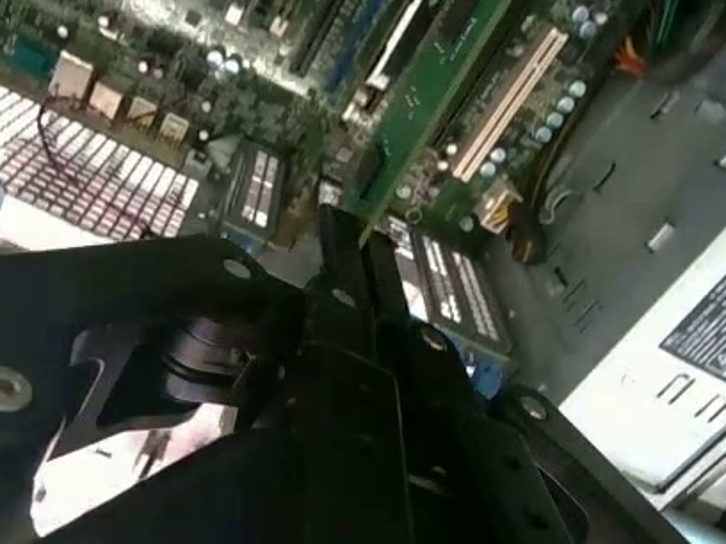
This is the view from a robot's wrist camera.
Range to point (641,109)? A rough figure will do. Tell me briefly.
About 34 centimetres from the camera.
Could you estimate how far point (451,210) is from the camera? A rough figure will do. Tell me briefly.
Roughly 40 centimetres.
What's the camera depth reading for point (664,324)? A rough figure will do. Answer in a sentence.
It's roughly 27 centimetres from the lens.
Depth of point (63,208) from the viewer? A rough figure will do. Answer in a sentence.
Point (63,208) sits about 27 centimetres away.
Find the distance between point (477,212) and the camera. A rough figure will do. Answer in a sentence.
The camera is 40 centimetres from point (477,212).
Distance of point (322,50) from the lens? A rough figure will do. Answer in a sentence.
Point (322,50) sits about 36 centimetres away.
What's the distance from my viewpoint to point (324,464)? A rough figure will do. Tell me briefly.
About 8 centimetres from the camera.
